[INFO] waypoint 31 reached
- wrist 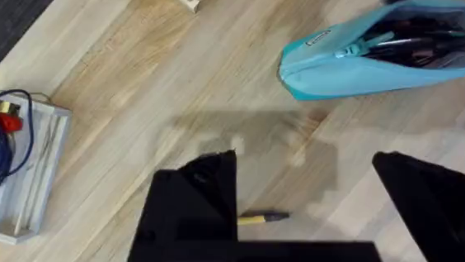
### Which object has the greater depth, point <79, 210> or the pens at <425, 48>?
point <79, 210>

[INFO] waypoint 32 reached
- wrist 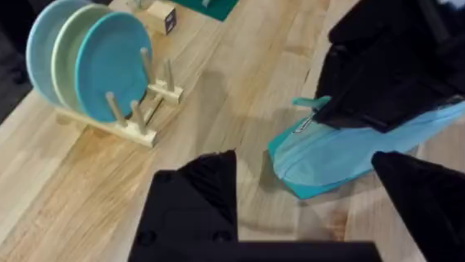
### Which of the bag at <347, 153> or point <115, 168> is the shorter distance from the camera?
the bag at <347, 153>

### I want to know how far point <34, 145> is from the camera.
34.0 cm

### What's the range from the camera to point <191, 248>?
10.0 cm

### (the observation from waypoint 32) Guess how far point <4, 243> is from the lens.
29.0 cm

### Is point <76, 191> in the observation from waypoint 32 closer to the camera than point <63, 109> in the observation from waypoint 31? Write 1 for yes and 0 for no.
1

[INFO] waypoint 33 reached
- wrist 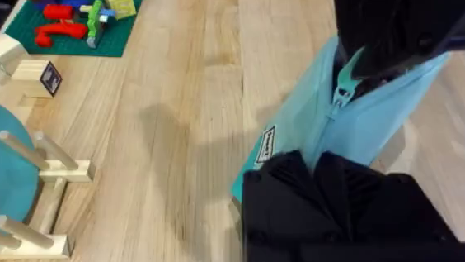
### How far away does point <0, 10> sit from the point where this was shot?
175.7 cm

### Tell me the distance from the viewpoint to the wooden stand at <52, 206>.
26.1 cm

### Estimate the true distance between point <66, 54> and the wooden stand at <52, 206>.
20.0 cm

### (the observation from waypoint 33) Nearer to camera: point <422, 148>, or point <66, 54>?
point <422, 148>

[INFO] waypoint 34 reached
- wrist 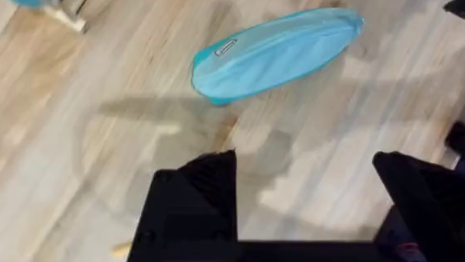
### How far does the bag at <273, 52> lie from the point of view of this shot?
35.4 cm

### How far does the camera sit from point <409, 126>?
48.3 cm

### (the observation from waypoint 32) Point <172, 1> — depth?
47.4 cm

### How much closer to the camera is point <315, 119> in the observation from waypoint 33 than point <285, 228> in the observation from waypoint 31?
21.2 cm

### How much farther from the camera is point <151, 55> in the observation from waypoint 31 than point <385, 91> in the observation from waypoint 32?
25.5 cm

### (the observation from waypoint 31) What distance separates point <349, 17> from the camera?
41.9 cm

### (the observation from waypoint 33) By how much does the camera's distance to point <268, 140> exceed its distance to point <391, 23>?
8.1 cm

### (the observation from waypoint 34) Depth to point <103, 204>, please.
40.7 cm

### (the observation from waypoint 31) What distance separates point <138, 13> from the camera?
43.4 cm

